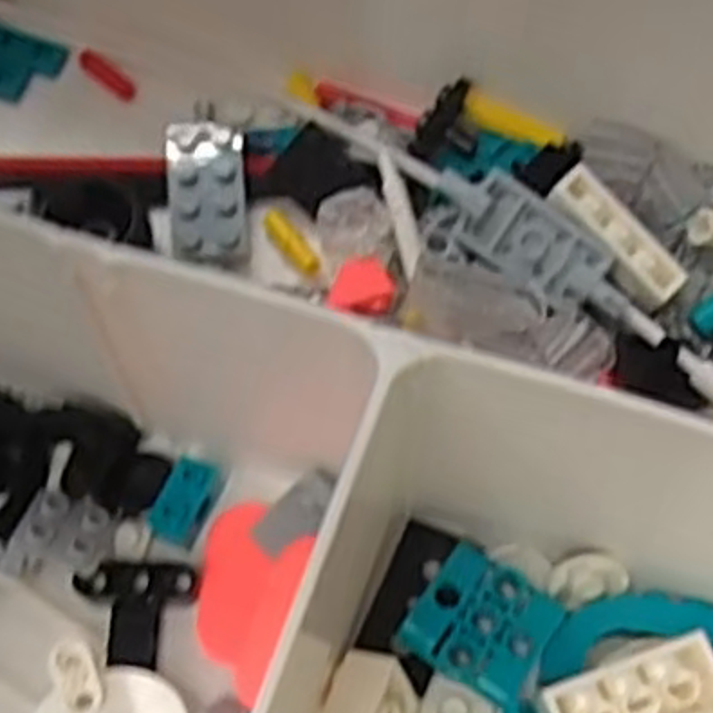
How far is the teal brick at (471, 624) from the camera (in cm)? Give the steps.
Opposite edges: (411, 604), (538, 678)
True size ≈ 2.7 cm
Apparent size = sqrt((538 - 411)^2 + (678 - 604)^2) = 147 px
Focal length ≈ 1130 px
Distance = focal length * true size / apparent size = 1130 * 2.7 / 147 = 20.8 cm
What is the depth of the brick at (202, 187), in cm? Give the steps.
Opposite edges: (202, 120), (210, 268)
True size ≈ 3.2 cm
Apparent size = sqrt((210 - 202)^2 + (268 - 120)^2) = 148 px
Distance = focal length * true size / apparent size = 1130 * 3.2 / 148 = 24.4 cm
